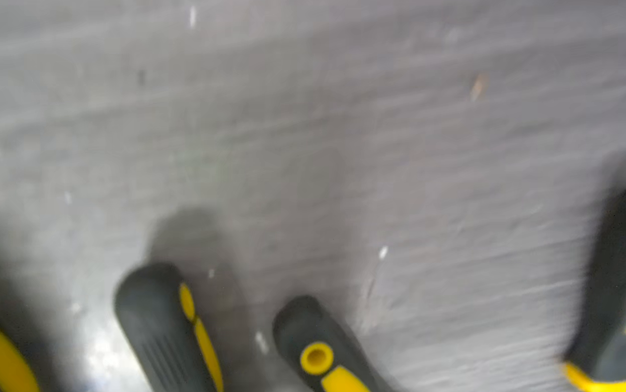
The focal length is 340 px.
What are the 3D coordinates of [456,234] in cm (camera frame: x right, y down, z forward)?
(3.9, 1.0, 9.1)

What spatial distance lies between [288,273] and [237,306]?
0.053 feet

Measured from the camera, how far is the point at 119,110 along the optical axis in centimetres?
7.6

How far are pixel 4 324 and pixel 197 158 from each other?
0.063m

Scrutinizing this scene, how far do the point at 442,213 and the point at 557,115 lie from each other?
3.6 cm

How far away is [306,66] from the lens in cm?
7.8

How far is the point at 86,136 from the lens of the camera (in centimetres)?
7.6

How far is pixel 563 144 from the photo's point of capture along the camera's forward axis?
0.089m

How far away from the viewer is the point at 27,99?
0.073m

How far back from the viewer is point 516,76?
3.32 inches

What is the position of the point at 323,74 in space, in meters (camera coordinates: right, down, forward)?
(0.002, -0.025, 0.079)

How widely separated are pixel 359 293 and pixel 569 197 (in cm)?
6.2

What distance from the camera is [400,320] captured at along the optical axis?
0.095 metres

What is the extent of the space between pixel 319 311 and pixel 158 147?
53 millimetres

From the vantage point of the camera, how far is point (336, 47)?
0.078m

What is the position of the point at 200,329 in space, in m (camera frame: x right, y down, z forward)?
(-0.028, 0.031, 0.081)

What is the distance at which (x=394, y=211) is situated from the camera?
0.088 meters

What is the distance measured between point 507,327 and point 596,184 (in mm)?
45
